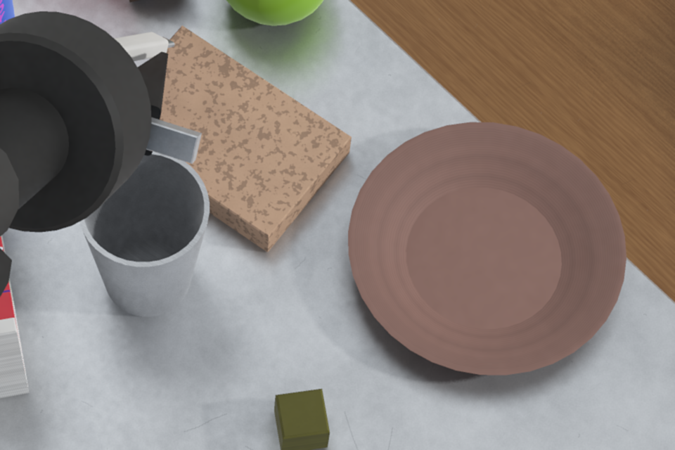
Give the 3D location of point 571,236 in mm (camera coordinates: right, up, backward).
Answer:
(147, -7, -1323)

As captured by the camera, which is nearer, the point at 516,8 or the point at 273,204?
the point at 273,204

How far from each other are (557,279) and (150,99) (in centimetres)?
51.2

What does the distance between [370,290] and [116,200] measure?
0.537ft

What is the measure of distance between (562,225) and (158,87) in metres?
0.504

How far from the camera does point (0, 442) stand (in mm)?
1251

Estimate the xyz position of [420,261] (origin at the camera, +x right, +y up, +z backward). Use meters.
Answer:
(0.051, -0.023, -1.314)

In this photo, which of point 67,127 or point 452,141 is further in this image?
point 452,141

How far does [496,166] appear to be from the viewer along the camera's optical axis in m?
1.340

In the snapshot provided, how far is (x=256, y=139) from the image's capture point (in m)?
1.323

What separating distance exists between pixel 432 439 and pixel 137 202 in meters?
0.227

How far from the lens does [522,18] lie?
2.511m

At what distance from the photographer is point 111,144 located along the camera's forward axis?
80.8 centimetres

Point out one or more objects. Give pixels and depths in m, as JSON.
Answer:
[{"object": "cube", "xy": [301, 420], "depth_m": 1.238}, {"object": "cup", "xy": [150, 233], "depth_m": 1.303}]

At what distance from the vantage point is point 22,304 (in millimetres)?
1290

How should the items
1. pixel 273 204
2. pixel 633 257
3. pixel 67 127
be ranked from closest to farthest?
pixel 67 127
pixel 273 204
pixel 633 257

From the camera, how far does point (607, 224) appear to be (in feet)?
4.318

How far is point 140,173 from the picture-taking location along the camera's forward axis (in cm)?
124.7
